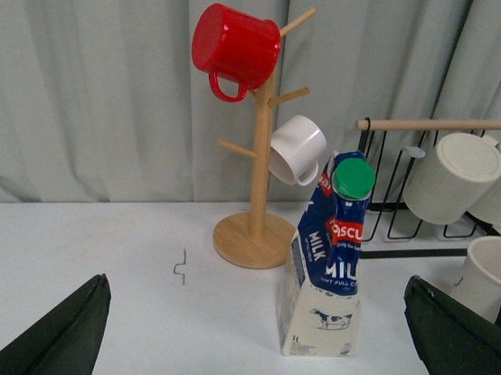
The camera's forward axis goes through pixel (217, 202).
Along the camera's axes (x right, y down, z forward), how many cm is the wooden mug tree from the gripper's fingertips in x, in y, and in z? Make each value positive if it lies on that axis's positive side of the fingertips.
Answer:
(4.0, 3.2, 41.1)
State the position of the cup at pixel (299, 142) relative to the fingertips of the gripper as x, y, z values in cm, with the camera axes being x right, y down, z forward.
Answer:
(9.3, -9.7, 34.9)
In cm, how far is the small white mug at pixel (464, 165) from the fingertips along x, y and z, given camera axes x right, y down, z forward? Positive values mean it lies in that axis's positive direction from the fingertips.
Answer:
(27.2, -6.3, 30.5)
